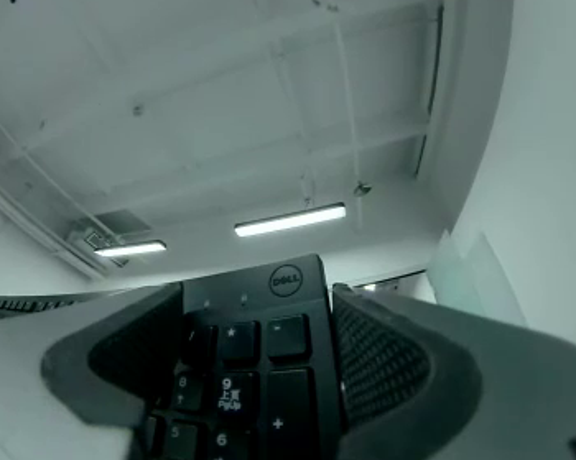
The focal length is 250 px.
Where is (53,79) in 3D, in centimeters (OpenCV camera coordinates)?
(-227.3, -132.6, 147.4)

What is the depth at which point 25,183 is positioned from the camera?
2345 mm

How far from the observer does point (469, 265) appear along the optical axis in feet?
6.920

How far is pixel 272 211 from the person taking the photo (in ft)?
11.344

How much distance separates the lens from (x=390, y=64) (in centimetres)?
199.0

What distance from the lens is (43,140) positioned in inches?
74.68

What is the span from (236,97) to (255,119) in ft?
1.070

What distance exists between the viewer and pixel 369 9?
1344mm

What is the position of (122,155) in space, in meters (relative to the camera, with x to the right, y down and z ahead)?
(-1.962, -0.810, 2.467)

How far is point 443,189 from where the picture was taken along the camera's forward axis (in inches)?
106.94

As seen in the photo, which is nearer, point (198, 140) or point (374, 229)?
point (198, 140)

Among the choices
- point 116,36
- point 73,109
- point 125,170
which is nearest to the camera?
point 116,36

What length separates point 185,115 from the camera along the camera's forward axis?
2.167 m

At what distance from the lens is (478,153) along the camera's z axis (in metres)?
1.837

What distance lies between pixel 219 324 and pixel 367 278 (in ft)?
9.685

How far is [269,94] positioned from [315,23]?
2.715 ft

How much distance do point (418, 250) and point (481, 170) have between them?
4.253 ft

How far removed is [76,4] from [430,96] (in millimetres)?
3466

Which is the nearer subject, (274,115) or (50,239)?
(274,115)

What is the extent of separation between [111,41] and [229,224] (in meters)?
2.755

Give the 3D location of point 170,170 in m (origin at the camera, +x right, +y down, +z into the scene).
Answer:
(-1.462, -0.702, 2.810)

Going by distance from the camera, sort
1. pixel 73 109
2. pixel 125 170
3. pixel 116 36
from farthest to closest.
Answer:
pixel 125 170, pixel 73 109, pixel 116 36
